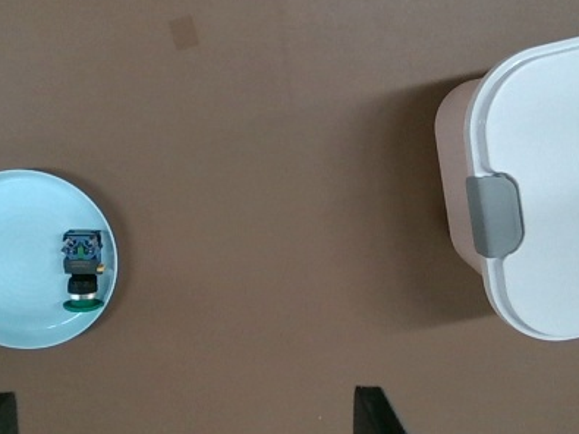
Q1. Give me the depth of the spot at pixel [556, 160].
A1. Estimated at 453 mm.

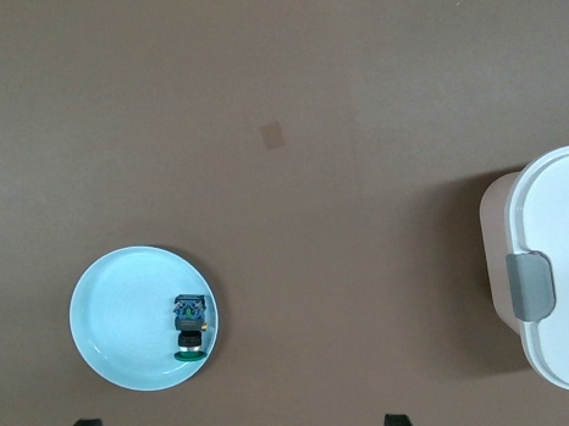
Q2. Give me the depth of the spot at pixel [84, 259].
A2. Estimated at 583 mm.

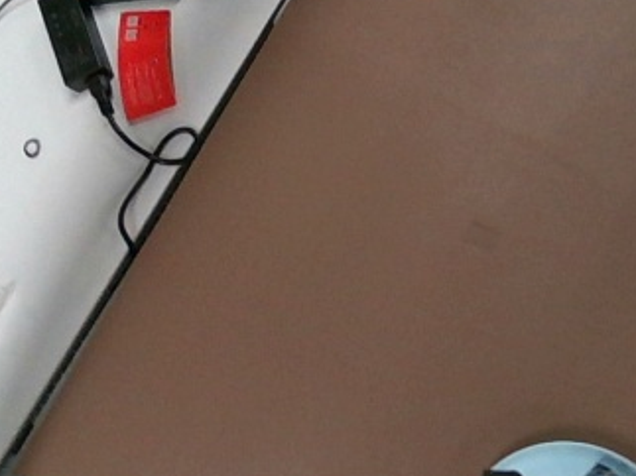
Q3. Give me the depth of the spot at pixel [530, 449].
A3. Estimated at 658 mm.

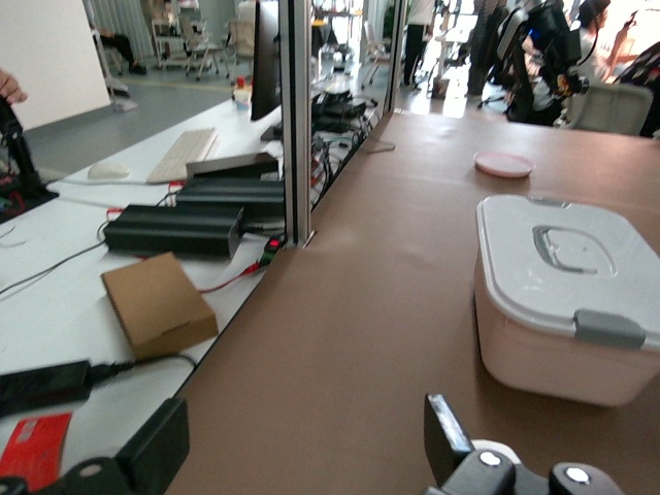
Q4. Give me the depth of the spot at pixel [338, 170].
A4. Estimated at 1173 mm.

